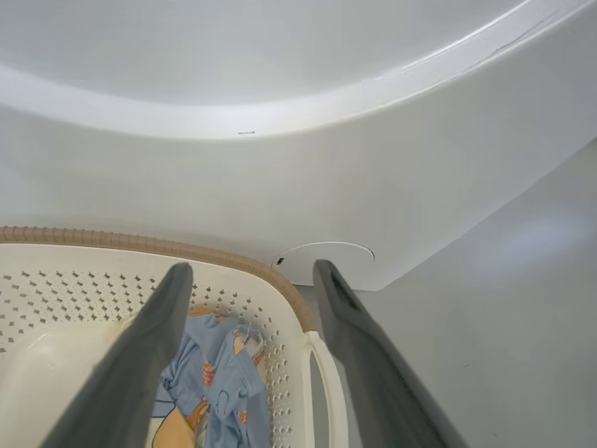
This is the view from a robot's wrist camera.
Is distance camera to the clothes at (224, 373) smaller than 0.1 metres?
No.
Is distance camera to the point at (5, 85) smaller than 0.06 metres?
No.
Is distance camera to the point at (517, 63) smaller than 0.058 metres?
No.
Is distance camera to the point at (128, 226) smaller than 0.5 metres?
Yes.
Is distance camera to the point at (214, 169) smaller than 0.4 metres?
Yes.
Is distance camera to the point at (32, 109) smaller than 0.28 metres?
Yes.
